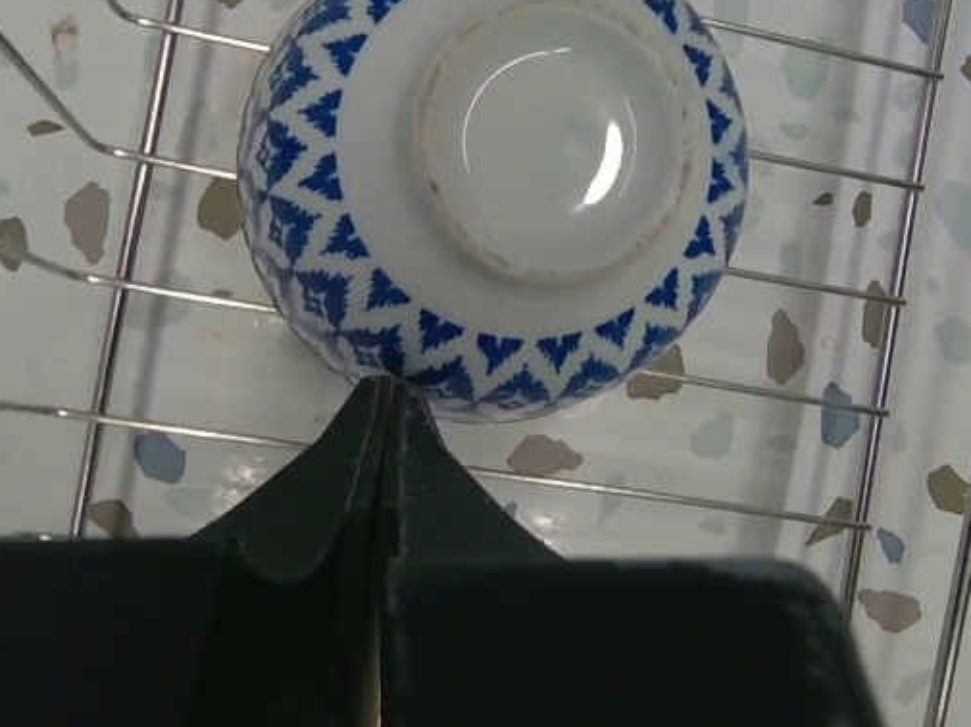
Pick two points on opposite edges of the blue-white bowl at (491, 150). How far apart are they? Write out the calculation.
Actual size ≈ 9.8 cm
Edges: (285, 315), (701, 23)
Size in pixels = √((701 - 285)² + (315 - 23)²) = 508 px
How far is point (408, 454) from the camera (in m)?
0.102
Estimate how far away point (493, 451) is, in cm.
20.9
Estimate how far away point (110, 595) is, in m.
0.032
